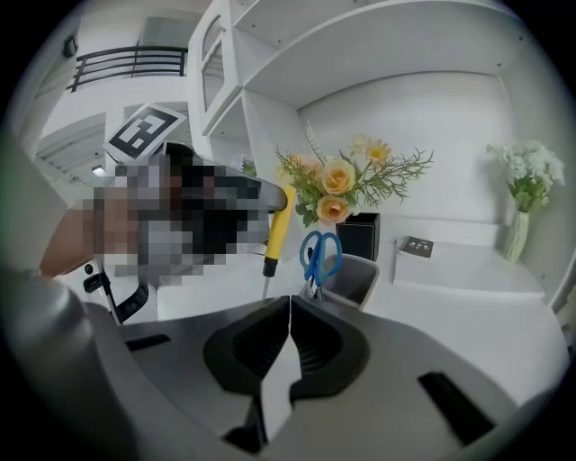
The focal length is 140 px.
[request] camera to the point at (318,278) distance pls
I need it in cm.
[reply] 18.4 cm
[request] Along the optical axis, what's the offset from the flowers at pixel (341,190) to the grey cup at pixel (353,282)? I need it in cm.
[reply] 6.6 cm
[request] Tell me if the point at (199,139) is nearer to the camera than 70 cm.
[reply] No
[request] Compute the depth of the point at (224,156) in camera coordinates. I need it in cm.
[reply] 48.4 cm
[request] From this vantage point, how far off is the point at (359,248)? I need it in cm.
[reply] 28.2 cm
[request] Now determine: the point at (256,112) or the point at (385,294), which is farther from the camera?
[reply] The point at (256,112)
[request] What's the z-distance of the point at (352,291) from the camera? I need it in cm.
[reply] 21.7 cm
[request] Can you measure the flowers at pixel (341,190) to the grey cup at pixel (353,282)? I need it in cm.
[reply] 15.7 cm
